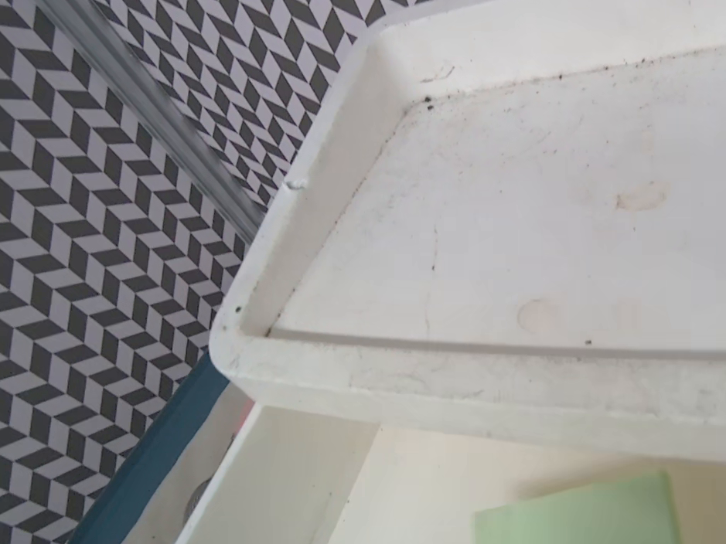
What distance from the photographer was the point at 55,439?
25.52 inches

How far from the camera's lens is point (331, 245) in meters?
0.24

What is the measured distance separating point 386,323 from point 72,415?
585 mm

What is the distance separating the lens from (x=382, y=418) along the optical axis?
0.566 ft

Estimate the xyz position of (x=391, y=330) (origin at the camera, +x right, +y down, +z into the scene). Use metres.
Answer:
(0.012, 0.020, 0.187)

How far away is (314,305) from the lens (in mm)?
219

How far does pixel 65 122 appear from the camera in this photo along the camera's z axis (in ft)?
2.18

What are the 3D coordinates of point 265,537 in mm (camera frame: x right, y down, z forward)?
(-38, 102, 217)

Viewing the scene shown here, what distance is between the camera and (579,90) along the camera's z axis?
0.23 metres

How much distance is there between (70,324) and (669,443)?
0.67 metres

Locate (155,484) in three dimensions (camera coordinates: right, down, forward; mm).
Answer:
(-199, 201, 560)

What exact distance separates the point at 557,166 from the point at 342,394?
0.12m

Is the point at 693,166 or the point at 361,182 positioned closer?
the point at 693,166

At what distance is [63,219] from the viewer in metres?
0.66

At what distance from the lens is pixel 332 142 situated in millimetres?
263

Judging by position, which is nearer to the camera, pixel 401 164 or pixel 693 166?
pixel 693 166

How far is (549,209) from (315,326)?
9.9 cm

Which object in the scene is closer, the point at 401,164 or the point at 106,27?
the point at 401,164

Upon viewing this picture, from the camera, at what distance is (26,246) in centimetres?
63.7

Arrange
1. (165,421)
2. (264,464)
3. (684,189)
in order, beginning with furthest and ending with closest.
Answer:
(165,421) > (264,464) > (684,189)

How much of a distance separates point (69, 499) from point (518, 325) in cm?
65.7

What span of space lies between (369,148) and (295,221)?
60 millimetres

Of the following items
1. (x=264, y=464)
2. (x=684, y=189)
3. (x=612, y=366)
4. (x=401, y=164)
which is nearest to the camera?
(x=612, y=366)
